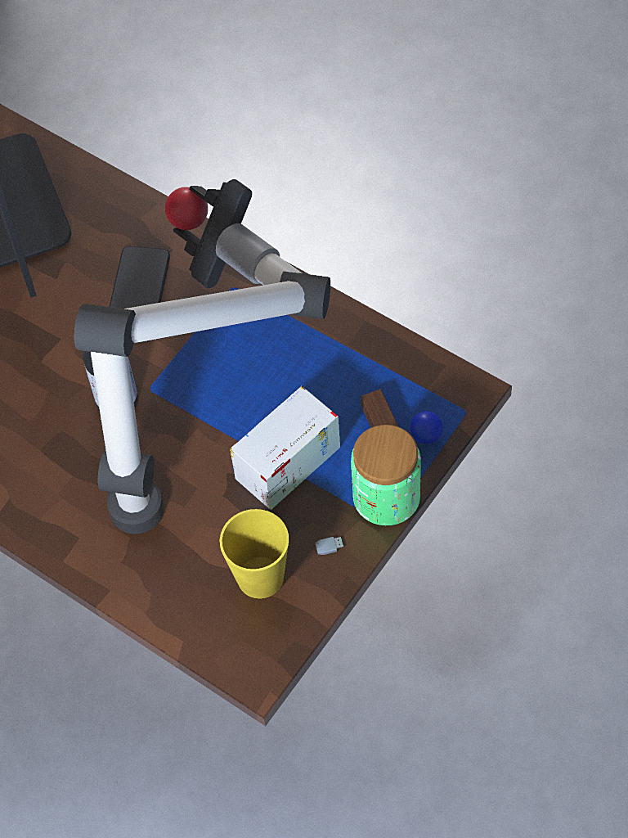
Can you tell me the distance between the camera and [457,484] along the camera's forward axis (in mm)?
2995

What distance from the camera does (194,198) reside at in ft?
7.477

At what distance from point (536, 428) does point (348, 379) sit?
76.5 centimetres

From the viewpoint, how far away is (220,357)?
2.388 m

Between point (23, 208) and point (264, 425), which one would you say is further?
point (23, 208)

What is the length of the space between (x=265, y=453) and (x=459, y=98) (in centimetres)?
142.7

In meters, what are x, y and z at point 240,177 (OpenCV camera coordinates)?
(-0.140, -0.460, 3.351)

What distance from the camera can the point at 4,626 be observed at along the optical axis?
289.9cm

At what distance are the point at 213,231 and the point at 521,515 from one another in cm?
93.9

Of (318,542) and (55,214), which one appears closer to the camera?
(318,542)

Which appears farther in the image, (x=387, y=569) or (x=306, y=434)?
(x=387, y=569)

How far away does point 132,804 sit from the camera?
107.68 inches

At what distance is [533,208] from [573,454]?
0.530 m

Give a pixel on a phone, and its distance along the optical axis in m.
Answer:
(140, 277), 2.452 m

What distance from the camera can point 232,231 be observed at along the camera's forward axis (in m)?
2.234

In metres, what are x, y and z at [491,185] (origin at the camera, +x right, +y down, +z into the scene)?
(0.336, -0.441, 3.314)

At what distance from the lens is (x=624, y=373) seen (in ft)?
10.140

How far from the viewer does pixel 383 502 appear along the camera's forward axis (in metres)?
2.186
